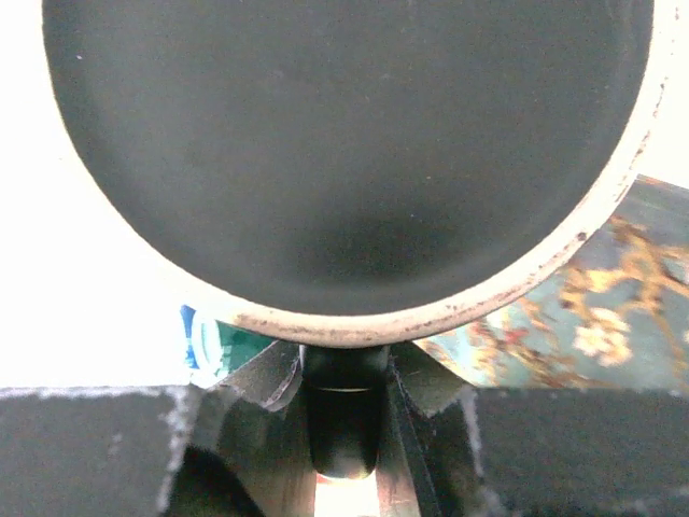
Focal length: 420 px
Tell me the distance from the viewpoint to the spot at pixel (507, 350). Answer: 242 mm
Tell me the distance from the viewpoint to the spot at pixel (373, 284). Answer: 64 mm
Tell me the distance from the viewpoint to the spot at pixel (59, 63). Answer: 62 mm
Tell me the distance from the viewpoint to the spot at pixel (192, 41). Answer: 62 mm
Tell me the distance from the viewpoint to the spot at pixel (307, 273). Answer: 64 mm
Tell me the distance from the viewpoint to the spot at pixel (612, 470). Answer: 30 mm
